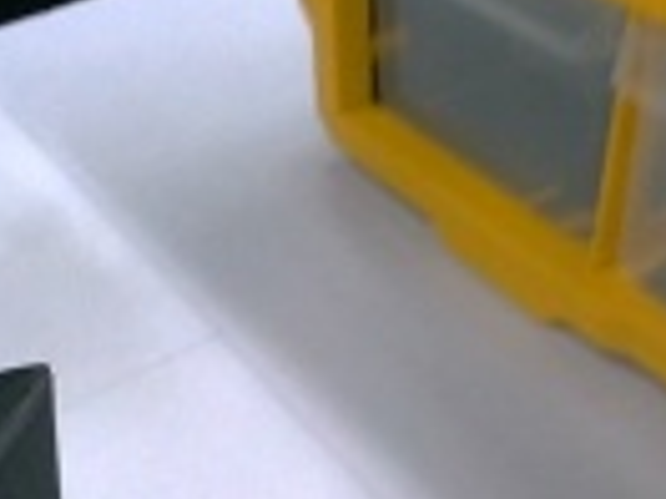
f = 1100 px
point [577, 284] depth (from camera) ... 0.327 m
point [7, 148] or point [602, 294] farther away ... point [7, 148]
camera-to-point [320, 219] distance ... 0.398 m
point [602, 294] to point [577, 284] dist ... 0.009 m
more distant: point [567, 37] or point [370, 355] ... point [370, 355]
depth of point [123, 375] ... 0.338 m
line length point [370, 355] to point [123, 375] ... 0.077 m
